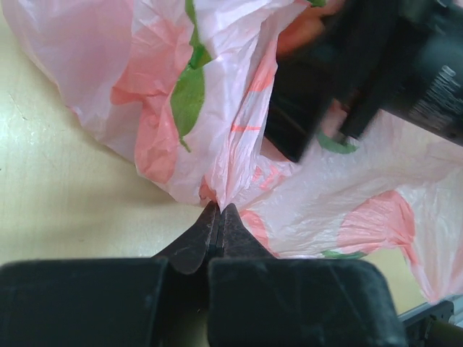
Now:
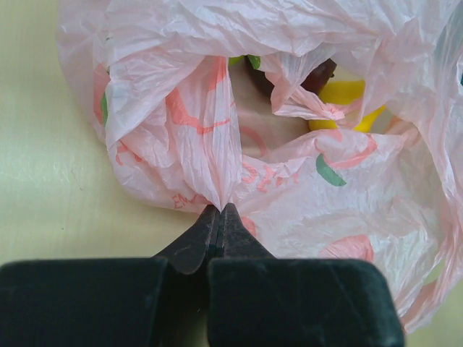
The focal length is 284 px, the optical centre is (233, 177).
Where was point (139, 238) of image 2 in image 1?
[109, 190]
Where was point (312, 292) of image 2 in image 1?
on the gripper
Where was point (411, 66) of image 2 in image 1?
out of view
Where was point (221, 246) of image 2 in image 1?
on the gripper
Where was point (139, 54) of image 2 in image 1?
out of view
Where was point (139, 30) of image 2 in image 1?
out of view
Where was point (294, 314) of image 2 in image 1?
on the gripper
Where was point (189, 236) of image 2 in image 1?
on the gripper
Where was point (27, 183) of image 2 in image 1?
out of view
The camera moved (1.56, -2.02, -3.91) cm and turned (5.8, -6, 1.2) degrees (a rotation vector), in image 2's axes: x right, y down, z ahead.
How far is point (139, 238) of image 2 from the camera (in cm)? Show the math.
Match in image 1: (109, 190)
Lens distortion: small
Corrected for the turn = (109, 190) rotated by (-5.8, 6, -1.2) degrees = (143, 220)
Parallax in y = 220 - 238 = -18 px
Pixels from centre = 220 - 177 = 43 px
Depth = (focal length × move down - pixels from centre × move ahead) / parallax = (284 × (-2.02) - 43 × (-3.91)) / (-18) = (-573.68 - (-168.13)) / (-18) = -405.55 / (-18) = 22.5 cm
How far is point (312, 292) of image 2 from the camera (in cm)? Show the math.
Match in image 1: it moves with the camera, so can't triangulate
Estimated depth ≈ 3.1 cm
